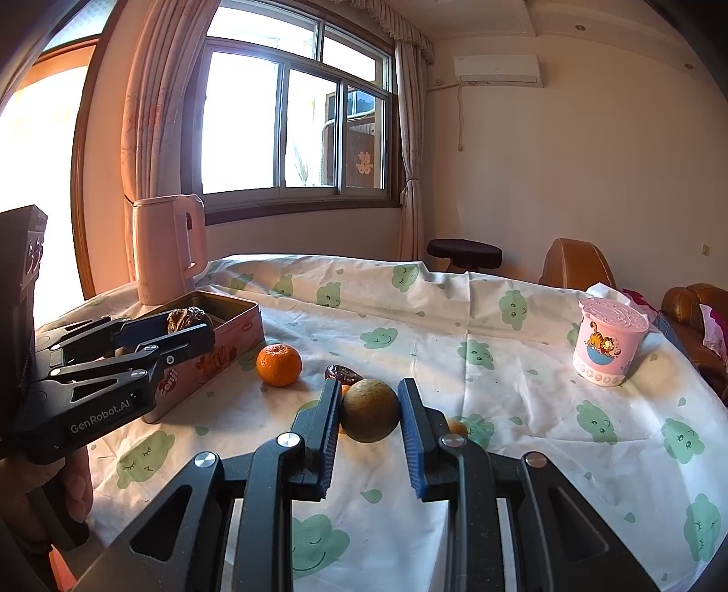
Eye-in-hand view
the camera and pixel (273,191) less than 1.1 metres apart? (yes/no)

no

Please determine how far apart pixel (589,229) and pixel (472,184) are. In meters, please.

The distance of pixel (589,229) from pixel (472,184) is about 1.11 metres.

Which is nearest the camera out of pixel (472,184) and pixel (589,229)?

Of pixel (472,184) and pixel (589,229), the lower depth value goes to pixel (589,229).

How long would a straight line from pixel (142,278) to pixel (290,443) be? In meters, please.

Pixel (290,443) lies at a distance from pixel (142,278) of about 0.57 metres.

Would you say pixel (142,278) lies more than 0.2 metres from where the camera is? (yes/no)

yes

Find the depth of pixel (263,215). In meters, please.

From the viewpoint of this photo, pixel (263,215) is 1.36 metres away.

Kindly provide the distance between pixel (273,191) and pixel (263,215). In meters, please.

Measured point to point, pixel (273,191) and pixel (263,215) are 0.18 metres apart.

